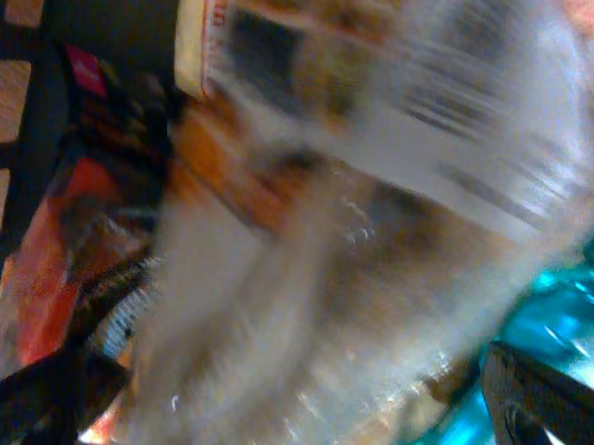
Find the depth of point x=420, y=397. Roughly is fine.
About 13 centimeters.
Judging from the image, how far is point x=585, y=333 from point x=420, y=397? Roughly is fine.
Close to 5 centimeters.
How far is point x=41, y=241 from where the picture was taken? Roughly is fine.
Maybe 12 centimeters.
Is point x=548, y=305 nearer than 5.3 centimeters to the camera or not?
nope
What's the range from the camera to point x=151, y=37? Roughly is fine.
Somewhere near 12 centimeters.
